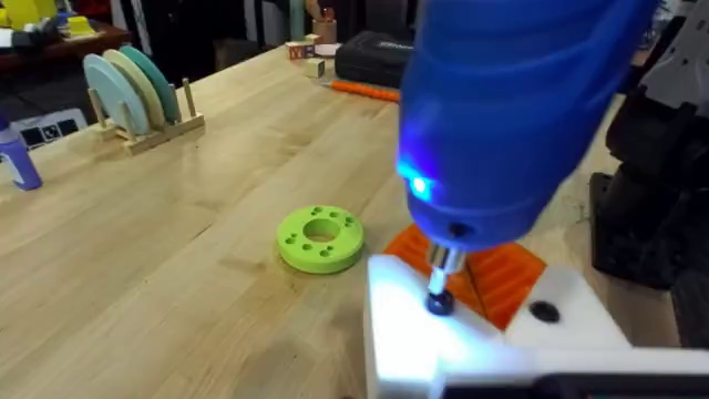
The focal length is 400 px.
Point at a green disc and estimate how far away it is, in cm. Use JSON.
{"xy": [321, 232], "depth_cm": 42.5}
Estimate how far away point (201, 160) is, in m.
0.55
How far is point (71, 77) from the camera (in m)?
1.50
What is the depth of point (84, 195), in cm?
47.7
